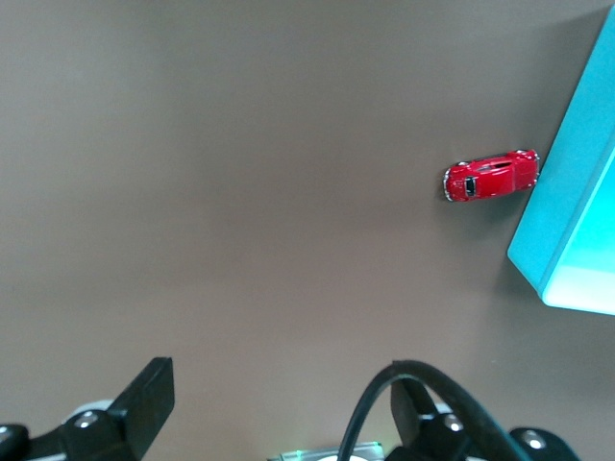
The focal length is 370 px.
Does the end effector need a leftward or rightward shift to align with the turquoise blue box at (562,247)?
That's right.

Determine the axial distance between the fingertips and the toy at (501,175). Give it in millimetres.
About 235 millimetres along the axis.

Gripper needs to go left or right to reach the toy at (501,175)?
From what I can see, right.

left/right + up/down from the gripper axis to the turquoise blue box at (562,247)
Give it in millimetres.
Move 261 millimetres right and 22 millimetres up.

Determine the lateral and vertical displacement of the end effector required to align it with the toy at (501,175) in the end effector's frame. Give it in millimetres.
It's 214 millimetres right and 93 millimetres up.

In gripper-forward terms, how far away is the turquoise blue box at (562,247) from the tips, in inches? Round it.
Around 8 inches to go.

